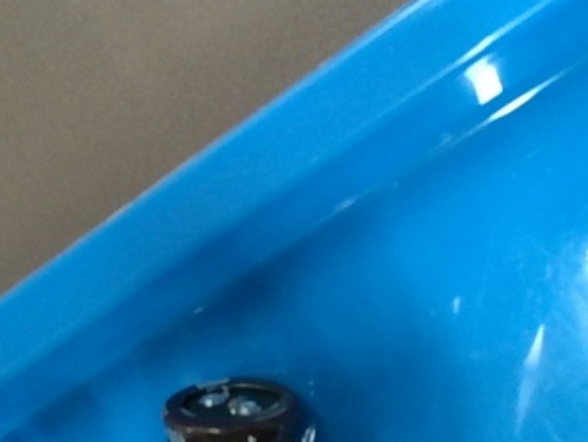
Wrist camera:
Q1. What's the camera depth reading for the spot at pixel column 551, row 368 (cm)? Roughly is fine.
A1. approximately 15 cm

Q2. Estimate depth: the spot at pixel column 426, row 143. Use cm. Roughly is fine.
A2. approximately 15 cm

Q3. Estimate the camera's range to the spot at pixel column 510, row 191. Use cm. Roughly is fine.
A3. approximately 15 cm

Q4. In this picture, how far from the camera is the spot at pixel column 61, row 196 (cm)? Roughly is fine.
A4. approximately 17 cm

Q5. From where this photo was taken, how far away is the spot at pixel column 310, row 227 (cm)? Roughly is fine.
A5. approximately 15 cm

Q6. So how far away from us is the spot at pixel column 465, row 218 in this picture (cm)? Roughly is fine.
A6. approximately 15 cm

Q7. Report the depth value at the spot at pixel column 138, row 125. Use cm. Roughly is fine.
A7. approximately 16 cm

